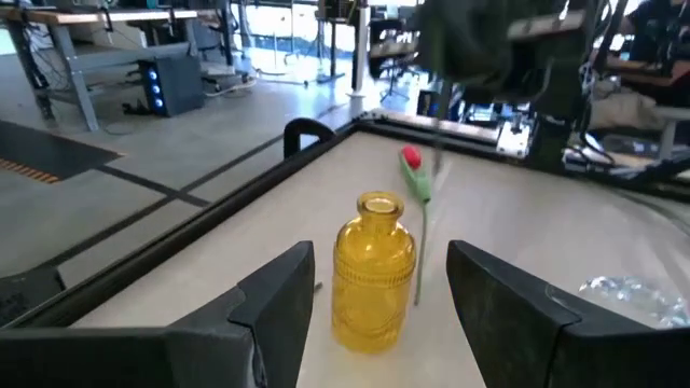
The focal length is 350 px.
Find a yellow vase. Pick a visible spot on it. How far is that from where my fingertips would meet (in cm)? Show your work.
Where the fingertips would meet: at (380, 258), depth ≈ 11.0 cm
Yellow vase: at (374, 243), depth ≈ 25.2 cm
Forward = object depth - fingertip depth = 25.2 - 11.0 = 14.2 cm
Right of the fingertips ≈ 0.9 cm
Down from the fingertips ≈ 1.4 cm
Distance = sqrt(forward^2 + right^2 + down^2) = sqrt(14.2^2 + 0.9^2 + 1.4^2) = 14.3 cm
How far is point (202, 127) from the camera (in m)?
2.97
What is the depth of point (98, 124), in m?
2.92
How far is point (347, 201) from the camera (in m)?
0.50
